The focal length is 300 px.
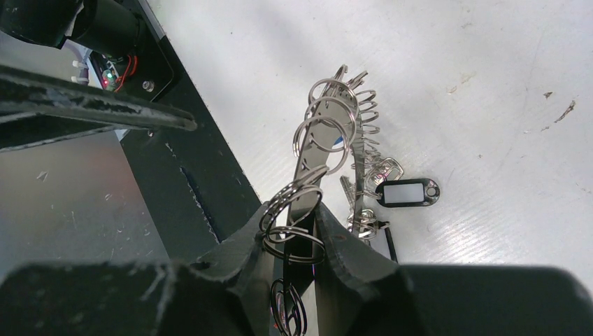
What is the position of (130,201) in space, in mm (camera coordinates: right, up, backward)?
(-199, -36, -358)

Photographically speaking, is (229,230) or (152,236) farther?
(152,236)

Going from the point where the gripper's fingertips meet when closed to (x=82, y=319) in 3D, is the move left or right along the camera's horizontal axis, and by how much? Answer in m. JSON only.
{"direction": "left", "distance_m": 0.020}

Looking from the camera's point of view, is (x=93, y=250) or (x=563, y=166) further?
(x=93, y=250)

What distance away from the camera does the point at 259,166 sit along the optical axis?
0.294 m

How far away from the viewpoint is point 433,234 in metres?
0.231

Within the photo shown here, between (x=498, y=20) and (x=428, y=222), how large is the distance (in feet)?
0.530

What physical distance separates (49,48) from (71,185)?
8.65 inches

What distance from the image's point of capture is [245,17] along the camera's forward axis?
12.39 inches

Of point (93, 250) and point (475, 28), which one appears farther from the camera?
point (93, 250)

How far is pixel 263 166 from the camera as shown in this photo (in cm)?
29.2

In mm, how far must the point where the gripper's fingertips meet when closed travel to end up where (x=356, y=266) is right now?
79

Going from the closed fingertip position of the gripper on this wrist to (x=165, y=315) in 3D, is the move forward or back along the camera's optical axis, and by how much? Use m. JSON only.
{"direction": "back", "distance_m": 0.114}

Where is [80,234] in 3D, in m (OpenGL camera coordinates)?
(-0.281, -0.083, -0.389)

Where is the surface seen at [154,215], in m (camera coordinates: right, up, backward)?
(-0.163, -0.051, -0.342)

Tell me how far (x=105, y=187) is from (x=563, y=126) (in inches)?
18.18

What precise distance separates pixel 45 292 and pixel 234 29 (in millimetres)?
333

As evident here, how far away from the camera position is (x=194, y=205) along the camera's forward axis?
1.051 feet

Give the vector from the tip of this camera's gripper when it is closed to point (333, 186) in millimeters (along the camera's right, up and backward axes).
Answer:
(33, 4, -114)

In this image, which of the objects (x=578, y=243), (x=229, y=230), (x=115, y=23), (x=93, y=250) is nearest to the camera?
(x=578, y=243)

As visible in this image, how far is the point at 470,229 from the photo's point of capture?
0.222m

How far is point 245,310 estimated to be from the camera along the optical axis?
67 mm

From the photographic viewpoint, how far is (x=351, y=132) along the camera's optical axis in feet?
0.453

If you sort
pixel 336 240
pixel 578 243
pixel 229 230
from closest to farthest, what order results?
pixel 336 240
pixel 578 243
pixel 229 230

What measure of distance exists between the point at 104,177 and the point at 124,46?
0.163 m

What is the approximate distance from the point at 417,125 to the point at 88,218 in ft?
1.330

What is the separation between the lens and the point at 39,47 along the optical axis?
1.507 ft
